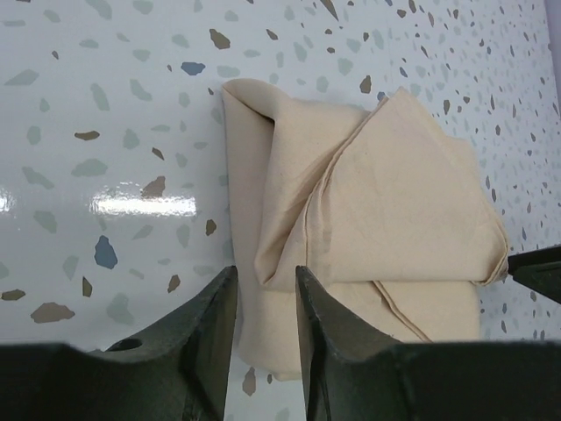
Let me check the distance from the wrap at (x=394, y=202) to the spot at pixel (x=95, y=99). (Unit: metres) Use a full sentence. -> The spot at pixel (x=95, y=99) lies at a distance from the wrap at (x=394, y=202) of about 0.223m.
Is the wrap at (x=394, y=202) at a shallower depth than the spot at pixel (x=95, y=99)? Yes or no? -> No
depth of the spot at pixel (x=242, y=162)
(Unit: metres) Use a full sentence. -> Measured from the camera, the spot at pixel (x=242, y=162) is 0.246m away.
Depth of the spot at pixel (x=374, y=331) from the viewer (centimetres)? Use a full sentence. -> The spot at pixel (x=374, y=331) lies at roughly 7.8cm from the camera.
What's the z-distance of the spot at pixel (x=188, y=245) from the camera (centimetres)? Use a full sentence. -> From where the picture was taken, the spot at pixel (x=188, y=245) is about 24.9cm away.
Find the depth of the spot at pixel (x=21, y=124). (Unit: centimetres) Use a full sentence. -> The spot at pixel (x=21, y=124) appears at a camera distance of 20.2cm.
